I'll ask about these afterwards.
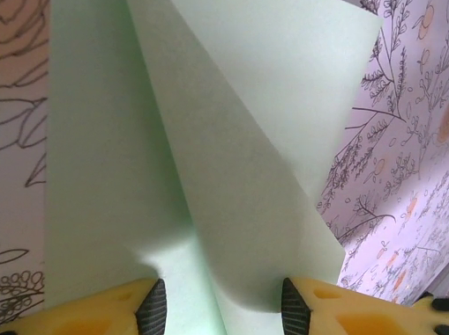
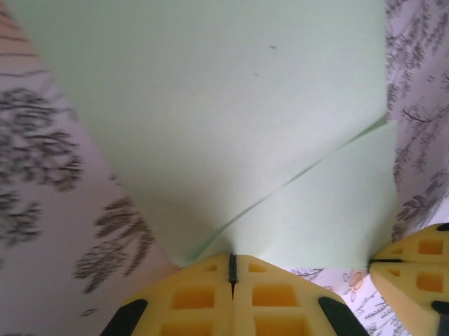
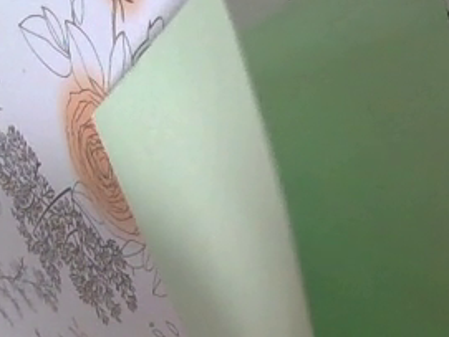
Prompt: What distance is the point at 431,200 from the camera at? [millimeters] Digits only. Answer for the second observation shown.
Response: 164

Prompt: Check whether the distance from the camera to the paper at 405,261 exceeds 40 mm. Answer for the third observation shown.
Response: yes

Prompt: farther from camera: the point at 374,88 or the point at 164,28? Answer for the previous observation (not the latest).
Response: point at 374,88

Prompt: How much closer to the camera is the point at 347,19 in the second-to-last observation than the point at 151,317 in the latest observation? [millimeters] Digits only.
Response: 94

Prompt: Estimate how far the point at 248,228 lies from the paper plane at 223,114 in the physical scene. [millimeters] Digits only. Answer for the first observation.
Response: 34

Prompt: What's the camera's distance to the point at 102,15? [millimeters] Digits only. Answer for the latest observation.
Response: 149

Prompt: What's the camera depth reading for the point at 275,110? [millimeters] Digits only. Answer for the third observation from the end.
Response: 97

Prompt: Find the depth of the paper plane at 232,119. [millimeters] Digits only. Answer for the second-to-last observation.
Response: 79

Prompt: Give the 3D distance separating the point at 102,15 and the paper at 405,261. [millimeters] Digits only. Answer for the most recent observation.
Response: 91

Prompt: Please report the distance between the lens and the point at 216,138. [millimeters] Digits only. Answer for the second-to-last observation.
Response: 79

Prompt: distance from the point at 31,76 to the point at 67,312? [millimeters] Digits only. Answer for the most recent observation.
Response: 92

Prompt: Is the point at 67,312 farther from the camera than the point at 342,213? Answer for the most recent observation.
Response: yes

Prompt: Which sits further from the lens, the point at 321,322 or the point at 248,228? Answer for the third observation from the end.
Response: point at 248,228

